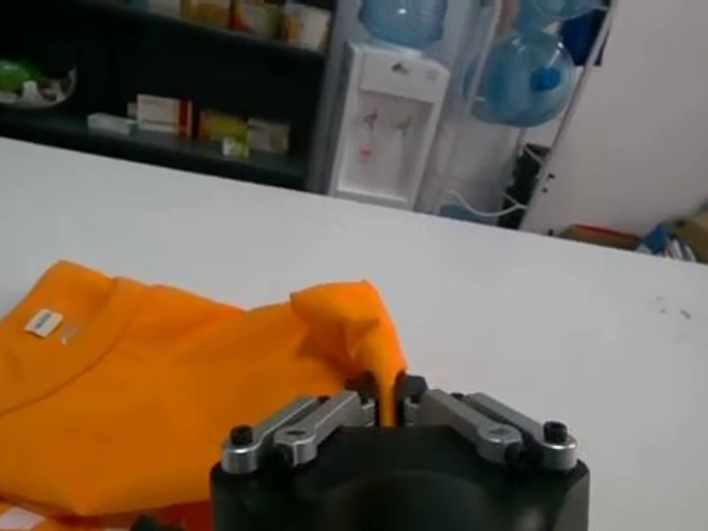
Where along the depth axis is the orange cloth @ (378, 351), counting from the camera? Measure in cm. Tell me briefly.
24.2 centimetres from the camera.
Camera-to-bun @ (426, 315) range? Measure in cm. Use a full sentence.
I'd need a view that shows the bun, and this one doesn't.
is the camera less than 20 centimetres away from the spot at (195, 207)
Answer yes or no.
no
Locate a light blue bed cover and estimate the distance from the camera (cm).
I don't see the light blue bed cover anywhere in the frame.
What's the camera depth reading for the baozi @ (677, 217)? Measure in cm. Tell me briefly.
There isn't a baozi in this view.
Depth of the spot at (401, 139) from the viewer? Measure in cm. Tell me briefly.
151.5 centimetres.
